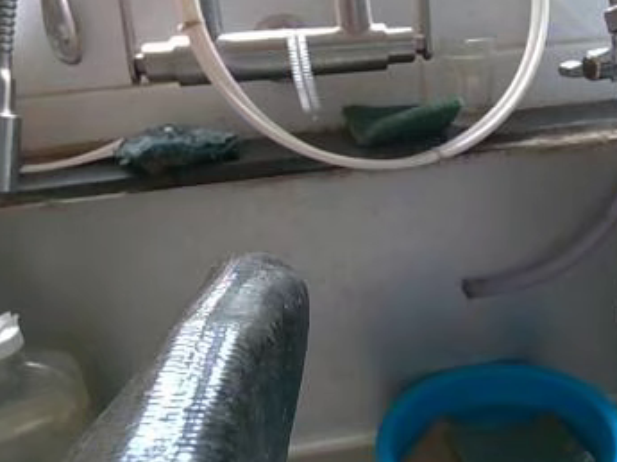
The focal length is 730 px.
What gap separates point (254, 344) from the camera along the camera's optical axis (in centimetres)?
7.7

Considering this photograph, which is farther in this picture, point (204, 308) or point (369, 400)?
point (369, 400)

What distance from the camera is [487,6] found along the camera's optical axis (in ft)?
1.570

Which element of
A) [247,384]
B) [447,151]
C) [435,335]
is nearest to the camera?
[247,384]

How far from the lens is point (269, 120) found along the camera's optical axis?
1.456 feet

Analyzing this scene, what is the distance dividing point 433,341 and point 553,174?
148 millimetres

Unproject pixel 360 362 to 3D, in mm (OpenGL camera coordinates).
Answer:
(39, -96, -516)

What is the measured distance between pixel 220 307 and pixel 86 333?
44.1 cm

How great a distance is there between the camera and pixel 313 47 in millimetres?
453

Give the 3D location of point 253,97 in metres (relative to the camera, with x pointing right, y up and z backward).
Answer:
(-0.034, 0.086, -0.474)

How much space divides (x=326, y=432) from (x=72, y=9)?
34.1 centimetres

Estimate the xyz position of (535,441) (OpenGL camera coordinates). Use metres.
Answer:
(0.157, -0.146, -0.473)

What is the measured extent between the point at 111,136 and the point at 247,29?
0.120 meters

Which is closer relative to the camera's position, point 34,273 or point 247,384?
point 247,384

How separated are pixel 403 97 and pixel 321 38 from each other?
0.074 meters

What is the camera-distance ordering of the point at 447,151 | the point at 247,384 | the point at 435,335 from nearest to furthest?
1. the point at 247,384
2. the point at 447,151
3. the point at 435,335

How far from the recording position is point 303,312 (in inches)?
3.90

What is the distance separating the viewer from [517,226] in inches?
19.15

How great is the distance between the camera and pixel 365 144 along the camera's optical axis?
463mm

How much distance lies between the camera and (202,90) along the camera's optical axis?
0.503 metres

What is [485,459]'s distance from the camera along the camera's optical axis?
466 mm

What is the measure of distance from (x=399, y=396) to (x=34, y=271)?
26.3 cm

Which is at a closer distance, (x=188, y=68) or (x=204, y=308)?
(x=204, y=308)
